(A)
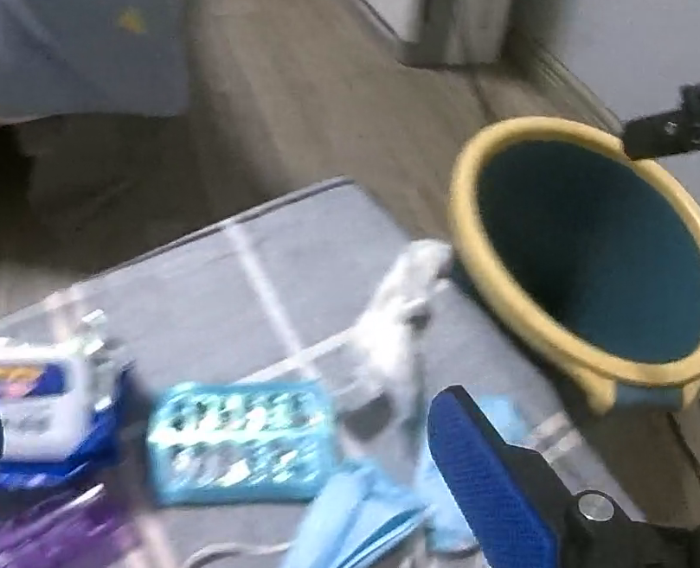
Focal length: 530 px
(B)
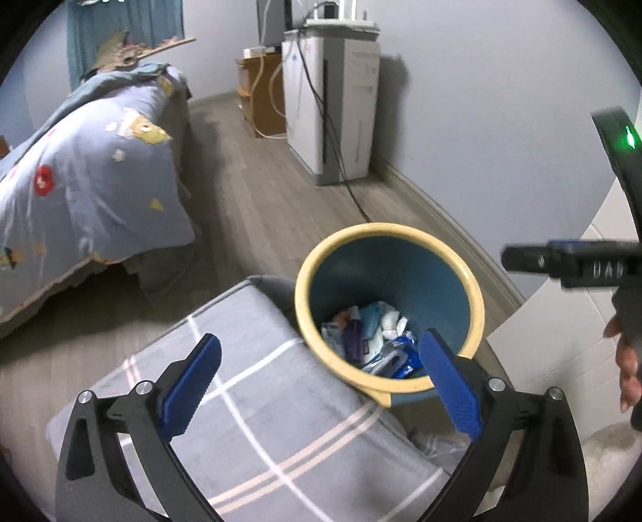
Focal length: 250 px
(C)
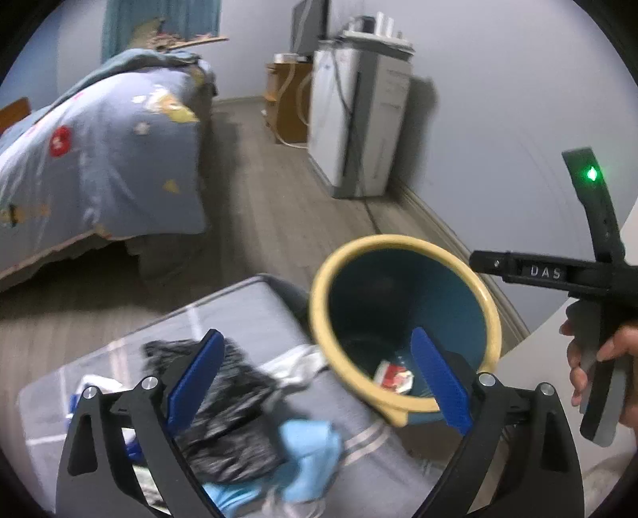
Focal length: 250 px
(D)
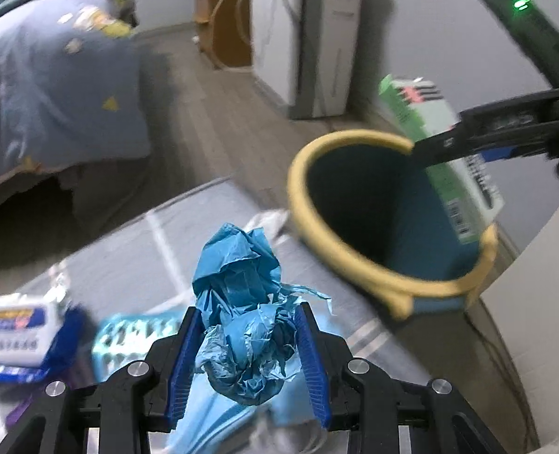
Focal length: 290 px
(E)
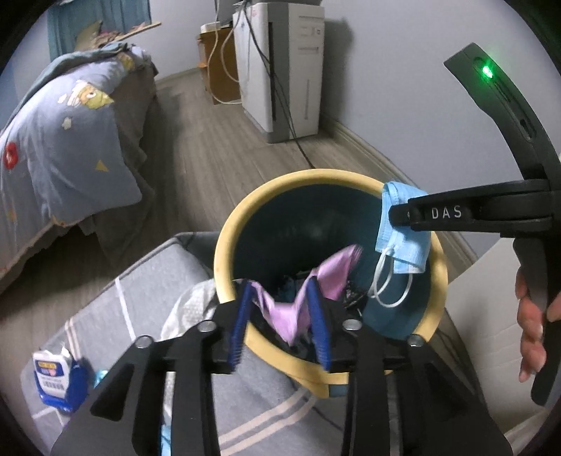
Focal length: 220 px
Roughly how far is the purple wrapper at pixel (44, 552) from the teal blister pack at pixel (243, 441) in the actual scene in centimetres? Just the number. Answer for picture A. 12.0
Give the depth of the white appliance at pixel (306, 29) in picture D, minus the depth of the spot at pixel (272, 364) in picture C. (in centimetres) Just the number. 44.9
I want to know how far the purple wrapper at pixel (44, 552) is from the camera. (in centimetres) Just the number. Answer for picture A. 20.2
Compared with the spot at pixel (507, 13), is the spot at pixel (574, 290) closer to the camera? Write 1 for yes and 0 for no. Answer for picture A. 1
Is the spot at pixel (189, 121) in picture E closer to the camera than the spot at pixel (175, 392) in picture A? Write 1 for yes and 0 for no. 0
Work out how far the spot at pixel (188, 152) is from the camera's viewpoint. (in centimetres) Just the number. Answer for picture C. 38.8
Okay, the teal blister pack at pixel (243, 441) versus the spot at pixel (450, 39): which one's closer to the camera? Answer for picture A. teal blister pack at pixel (243, 441)
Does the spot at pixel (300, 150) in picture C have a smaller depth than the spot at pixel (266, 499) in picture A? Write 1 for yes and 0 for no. 0
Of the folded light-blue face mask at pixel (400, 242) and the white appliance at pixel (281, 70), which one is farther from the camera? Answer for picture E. white appliance
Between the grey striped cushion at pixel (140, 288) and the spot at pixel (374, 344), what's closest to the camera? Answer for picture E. spot at pixel (374, 344)
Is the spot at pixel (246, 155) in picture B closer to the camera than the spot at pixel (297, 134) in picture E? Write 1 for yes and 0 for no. 0
